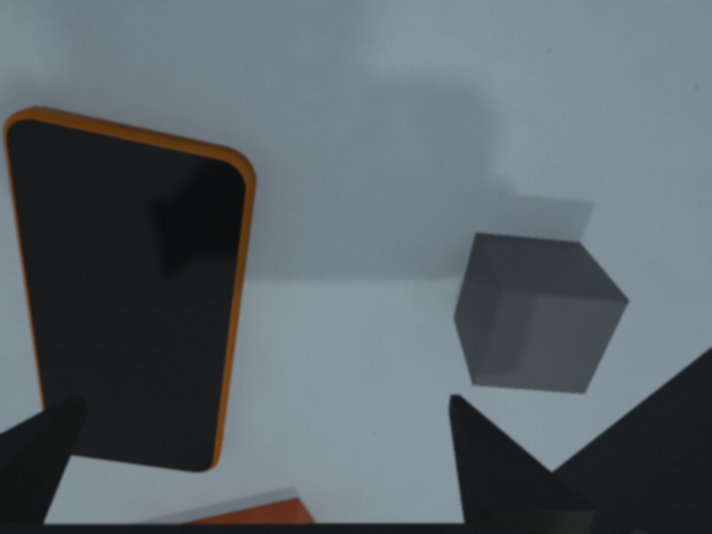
the phone @ (x=131, y=280) z-depth ... 16.3cm.
the block @ (x=536, y=313) observed depth ... 13.6cm.
point (x=669, y=209) depth estimate ... 15.9cm.
sensor-to-point (x=125, y=459) distance ... 21.0cm.
3D dist the block @ (x=536, y=313) to point (x=669, y=209) ... 6.5cm.
point (x=593, y=317) depth value ... 13.6cm.
deeper of point (x=483, y=79) and point (x=636, y=216) ... Point (x=636, y=216).
